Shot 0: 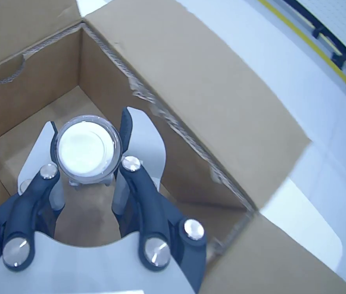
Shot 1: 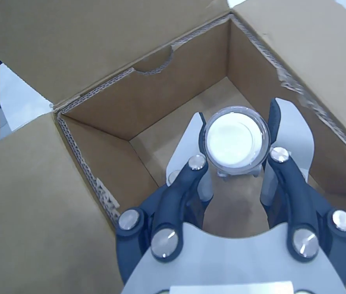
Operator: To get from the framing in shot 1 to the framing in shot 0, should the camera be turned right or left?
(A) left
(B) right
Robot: B
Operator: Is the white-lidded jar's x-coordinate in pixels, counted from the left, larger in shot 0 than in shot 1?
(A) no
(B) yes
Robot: A
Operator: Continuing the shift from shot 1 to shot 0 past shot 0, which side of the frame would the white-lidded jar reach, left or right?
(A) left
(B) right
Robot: A
